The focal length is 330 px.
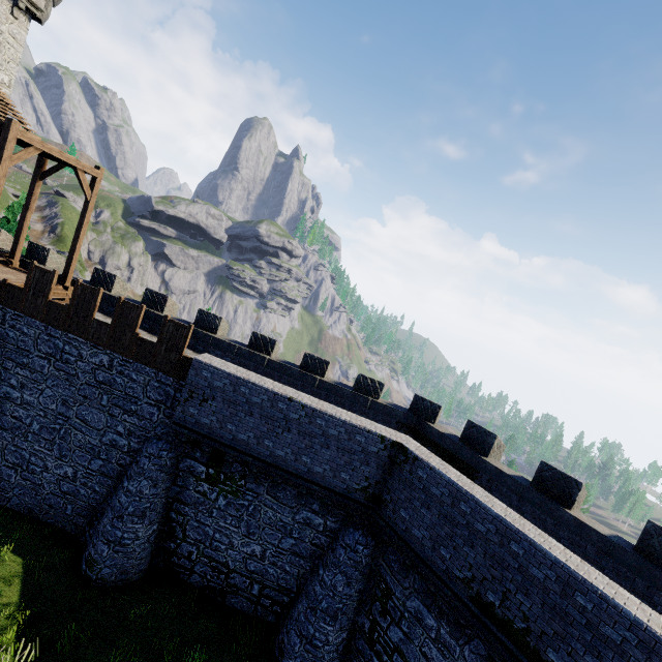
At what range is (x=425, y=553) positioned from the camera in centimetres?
1013

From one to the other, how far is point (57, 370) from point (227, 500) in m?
8.66

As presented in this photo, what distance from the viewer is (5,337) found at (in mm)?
13609

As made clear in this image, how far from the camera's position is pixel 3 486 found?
14031 mm

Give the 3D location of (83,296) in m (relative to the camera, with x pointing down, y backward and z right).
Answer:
(-1.37, -13.09, -9.80)

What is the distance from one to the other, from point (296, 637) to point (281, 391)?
27.4ft

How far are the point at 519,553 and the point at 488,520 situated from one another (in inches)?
36.9

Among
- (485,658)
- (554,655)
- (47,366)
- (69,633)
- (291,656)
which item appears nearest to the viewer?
(554,655)

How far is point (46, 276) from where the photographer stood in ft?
43.3

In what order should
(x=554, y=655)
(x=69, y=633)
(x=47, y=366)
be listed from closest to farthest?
(x=554, y=655) < (x=69, y=633) < (x=47, y=366)

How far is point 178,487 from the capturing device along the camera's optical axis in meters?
13.2

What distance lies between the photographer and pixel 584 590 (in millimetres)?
7379

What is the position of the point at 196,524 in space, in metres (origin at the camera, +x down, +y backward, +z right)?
(7.74, -13.20, -5.38)

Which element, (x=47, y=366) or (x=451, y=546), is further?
(x=47, y=366)

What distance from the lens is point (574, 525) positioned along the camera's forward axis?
10.8 metres

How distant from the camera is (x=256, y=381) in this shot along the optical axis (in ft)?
39.9

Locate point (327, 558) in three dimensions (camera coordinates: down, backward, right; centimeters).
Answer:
(832, -1212, -13)

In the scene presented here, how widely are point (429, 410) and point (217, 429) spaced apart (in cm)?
948

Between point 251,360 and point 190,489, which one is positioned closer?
point 190,489

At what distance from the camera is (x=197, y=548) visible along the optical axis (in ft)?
43.5

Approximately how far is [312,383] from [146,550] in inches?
359

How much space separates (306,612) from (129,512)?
7.29 m

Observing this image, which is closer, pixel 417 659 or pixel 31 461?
pixel 417 659
